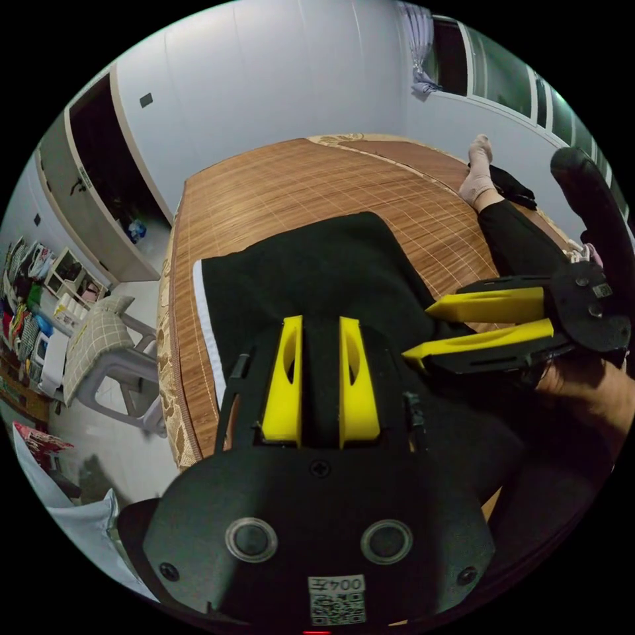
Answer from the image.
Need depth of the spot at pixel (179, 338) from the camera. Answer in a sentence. It's roughly 0.271 metres from the lens.
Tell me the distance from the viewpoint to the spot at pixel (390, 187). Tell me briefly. Looks like 0.483 metres.
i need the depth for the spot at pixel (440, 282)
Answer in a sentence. That's 0.297 metres.
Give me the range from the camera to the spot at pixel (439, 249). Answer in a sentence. It's 0.337 metres away.
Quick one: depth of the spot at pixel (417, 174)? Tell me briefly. Somewhere near 0.549 metres.
